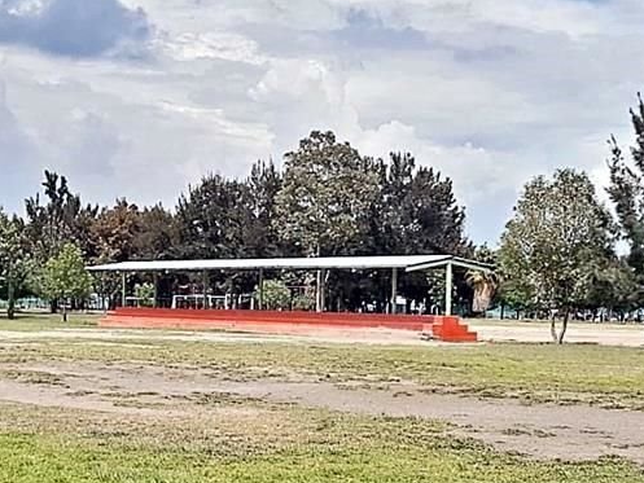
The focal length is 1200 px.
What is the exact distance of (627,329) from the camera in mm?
71995

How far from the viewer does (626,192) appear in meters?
47.5

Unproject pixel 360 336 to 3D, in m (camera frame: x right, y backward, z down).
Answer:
(1.58, -49.34, 3.88)

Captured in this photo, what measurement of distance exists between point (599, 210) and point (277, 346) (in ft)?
51.9

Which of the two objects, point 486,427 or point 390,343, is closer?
point 486,427

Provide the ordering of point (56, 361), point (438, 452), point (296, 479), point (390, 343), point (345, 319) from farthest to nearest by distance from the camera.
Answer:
point (345, 319) > point (390, 343) > point (56, 361) > point (438, 452) > point (296, 479)

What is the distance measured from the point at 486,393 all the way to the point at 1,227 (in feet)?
193

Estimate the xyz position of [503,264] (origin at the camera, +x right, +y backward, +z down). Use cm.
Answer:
(729, -4942, 96)

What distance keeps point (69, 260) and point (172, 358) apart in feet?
150

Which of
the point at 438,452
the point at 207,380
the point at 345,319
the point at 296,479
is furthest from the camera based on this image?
the point at 345,319

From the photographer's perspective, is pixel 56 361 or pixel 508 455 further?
pixel 56 361

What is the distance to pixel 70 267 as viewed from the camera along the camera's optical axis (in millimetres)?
74862

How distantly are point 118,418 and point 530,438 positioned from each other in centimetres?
513

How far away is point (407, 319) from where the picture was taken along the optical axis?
50719mm

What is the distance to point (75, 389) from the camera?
790 inches

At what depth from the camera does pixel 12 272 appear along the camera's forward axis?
75100 millimetres

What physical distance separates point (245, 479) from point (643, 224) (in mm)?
39628

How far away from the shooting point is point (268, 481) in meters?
10.0

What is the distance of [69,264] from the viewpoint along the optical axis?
74799mm

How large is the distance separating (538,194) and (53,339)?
20.2 meters

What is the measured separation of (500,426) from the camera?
15702mm

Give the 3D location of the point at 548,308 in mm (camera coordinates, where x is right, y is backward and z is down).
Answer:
(8968, -48696, 2701)

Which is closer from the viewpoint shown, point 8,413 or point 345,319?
point 8,413
